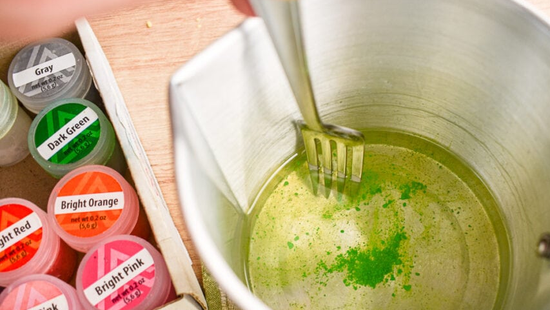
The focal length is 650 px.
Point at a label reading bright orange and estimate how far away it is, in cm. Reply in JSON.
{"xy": [89, 204], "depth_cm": 23.3}
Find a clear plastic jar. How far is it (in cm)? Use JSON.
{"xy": [95, 207], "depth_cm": 23.3}
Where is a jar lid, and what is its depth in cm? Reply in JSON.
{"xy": [122, 279], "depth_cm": 22.5}
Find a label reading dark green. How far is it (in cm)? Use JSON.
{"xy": [67, 133], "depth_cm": 24.1}
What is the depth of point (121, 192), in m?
0.233
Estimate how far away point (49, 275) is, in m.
0.229
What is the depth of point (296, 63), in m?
0.185
